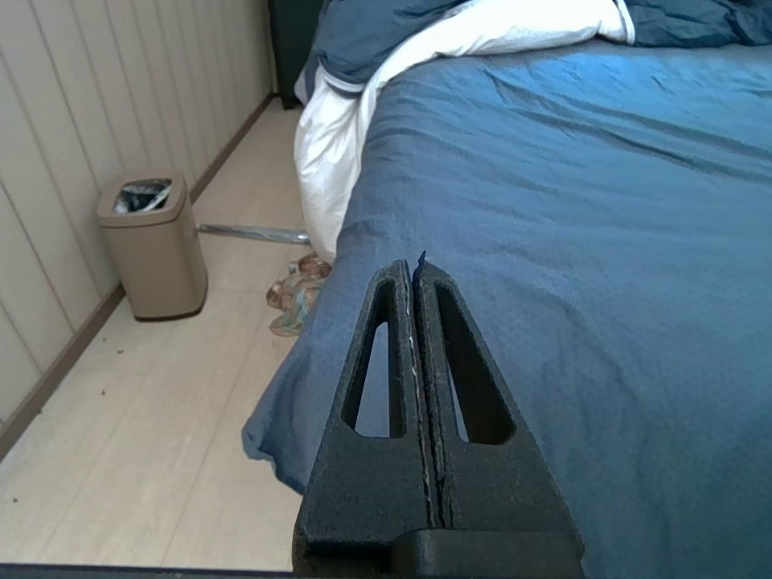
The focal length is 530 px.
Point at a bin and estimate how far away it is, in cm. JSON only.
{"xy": [150, 234], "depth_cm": 95.0}
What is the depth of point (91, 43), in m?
0.975
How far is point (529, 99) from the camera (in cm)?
68.3
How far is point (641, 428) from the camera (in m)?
0.359
